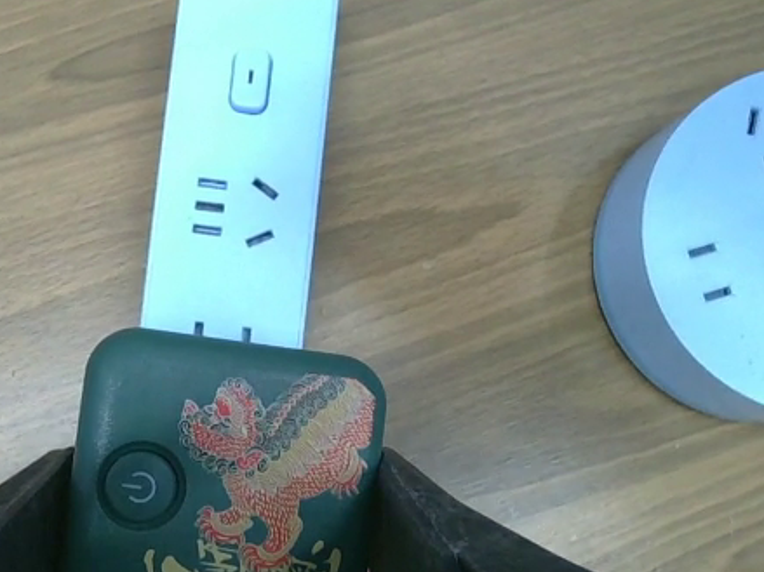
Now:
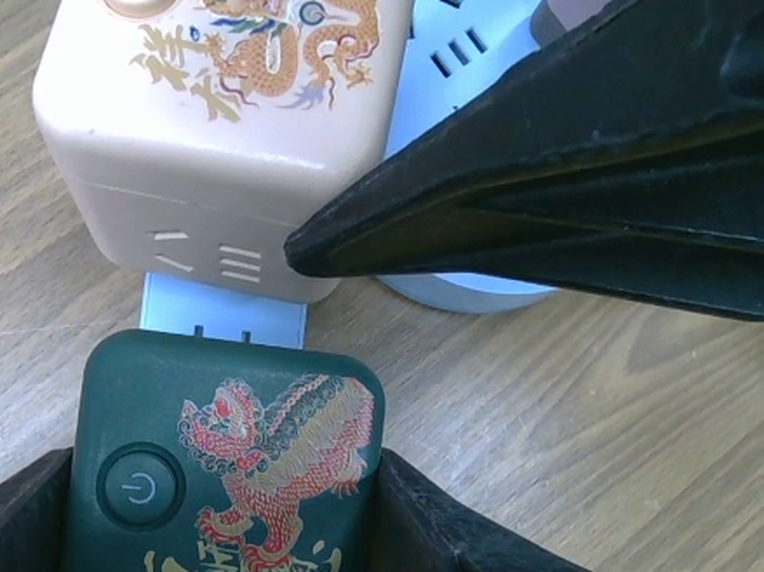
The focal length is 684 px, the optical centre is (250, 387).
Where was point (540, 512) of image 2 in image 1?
out of view
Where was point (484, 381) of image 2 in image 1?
[709, 487]
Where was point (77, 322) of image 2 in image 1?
[349, 303]
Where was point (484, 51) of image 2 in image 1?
out of view
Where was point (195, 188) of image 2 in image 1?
moved
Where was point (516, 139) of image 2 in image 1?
out of view
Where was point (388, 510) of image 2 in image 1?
on the gripper
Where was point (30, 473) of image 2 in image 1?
on the gripper
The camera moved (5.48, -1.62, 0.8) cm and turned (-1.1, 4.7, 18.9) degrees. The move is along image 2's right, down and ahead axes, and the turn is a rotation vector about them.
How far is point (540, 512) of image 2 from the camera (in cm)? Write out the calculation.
Match in image 1: out of view, so can't triangulate
Depth ≈ 21.8 cm
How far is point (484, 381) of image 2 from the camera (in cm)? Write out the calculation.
Match in image 1: (709, 487)
Lens distortion: small
With the camera's turn undone = (709, 487) rotated by (1.1, -4.7, -18.9) degrees = (637, 332)
Shift in x = 637 − 484 = 153 px
Pixels from centre = 637 − 250 = 387 px
Depth = (focal length × move right − pixels from centre × move ahead) / shift = (684 × 5.48 − 387 × 0.8) / 153 = (3748.32 − 309.6) / 153 = 3438.72 / 153 = 22.5 cm
